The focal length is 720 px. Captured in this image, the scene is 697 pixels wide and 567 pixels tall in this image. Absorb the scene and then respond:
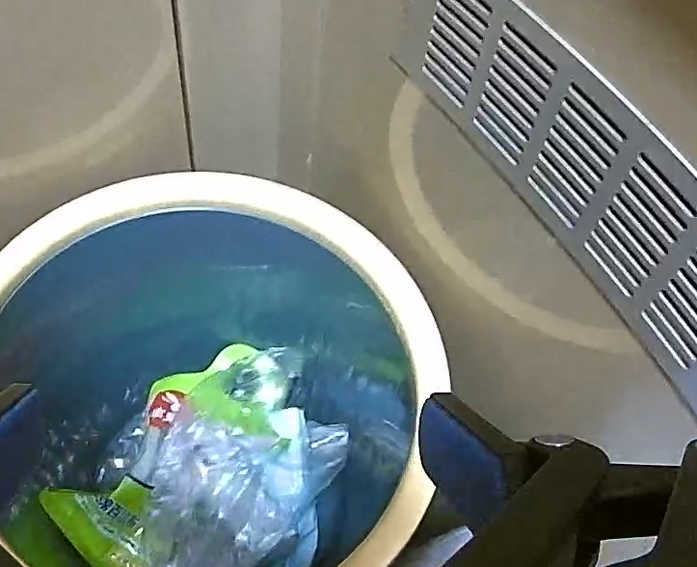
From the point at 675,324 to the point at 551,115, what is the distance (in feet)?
0.31

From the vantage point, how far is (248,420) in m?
0.55

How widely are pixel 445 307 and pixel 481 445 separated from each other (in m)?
0.32

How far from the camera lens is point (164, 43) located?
1.309 feet

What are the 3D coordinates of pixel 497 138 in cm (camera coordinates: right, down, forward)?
(6.7, -6.3, 31.2)

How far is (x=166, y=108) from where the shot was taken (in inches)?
17.42

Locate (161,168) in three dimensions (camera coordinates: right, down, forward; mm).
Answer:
(-128, -79, 484)

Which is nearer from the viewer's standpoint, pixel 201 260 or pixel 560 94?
pixel 560 94

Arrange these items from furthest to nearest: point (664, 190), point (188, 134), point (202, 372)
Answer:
point (202, 372) > point (188, 134) > point (664, 190)

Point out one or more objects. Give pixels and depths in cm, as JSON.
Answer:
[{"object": "trash bin", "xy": [188, 203], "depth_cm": 44.8}]

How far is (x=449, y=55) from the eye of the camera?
0.31 metres

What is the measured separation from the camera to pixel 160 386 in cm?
55.7

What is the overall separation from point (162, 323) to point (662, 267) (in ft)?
1.28

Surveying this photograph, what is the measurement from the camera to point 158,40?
394 mm

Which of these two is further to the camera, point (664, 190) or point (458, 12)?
point (458, 12)

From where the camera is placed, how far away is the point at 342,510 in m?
0.55

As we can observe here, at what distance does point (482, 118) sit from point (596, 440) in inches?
6.65

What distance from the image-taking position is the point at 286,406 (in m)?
0.58
